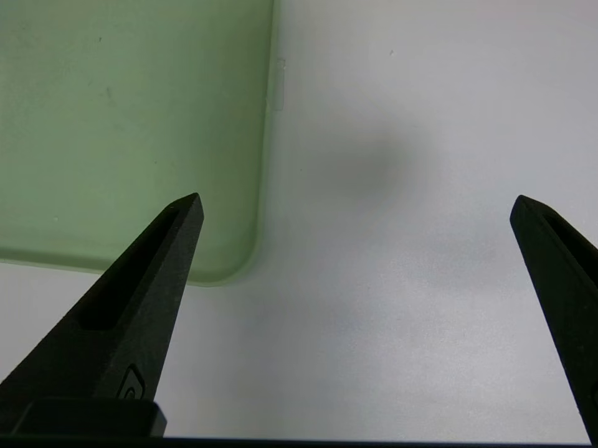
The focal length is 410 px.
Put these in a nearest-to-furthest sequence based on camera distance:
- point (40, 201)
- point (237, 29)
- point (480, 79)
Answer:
point (480, 79) < point (237, 29) < point (40, 201)

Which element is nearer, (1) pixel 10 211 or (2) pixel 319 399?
(2) pixel 319 399

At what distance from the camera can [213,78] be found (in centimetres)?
25.1

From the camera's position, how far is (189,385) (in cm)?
26.6

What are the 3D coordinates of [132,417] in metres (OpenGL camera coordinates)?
(-0.022, -0.026, -0.055)

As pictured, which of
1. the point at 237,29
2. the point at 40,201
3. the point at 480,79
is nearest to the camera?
the point at 480,79

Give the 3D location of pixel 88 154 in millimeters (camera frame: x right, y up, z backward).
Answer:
(-135, 45, -267)

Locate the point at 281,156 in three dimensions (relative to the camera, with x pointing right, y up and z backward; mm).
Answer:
(-10, 41, -248)

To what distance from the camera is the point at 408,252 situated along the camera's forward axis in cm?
23.8

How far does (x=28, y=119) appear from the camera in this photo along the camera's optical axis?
272 mm

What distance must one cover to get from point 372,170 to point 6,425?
0.21 meters

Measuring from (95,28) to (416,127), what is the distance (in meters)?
0.21

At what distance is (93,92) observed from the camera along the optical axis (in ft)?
0.87

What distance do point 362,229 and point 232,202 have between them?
82mm

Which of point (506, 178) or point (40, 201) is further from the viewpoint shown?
point (40, 201)

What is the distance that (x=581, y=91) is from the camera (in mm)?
219

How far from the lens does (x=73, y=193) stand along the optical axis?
0.885 feet

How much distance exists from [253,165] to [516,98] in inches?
6.24

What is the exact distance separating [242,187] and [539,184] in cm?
17.6

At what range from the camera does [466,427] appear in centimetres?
23.7

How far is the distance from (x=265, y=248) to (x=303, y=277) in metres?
0.03

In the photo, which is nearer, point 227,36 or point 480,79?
point 480,79

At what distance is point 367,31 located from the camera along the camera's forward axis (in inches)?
9.29
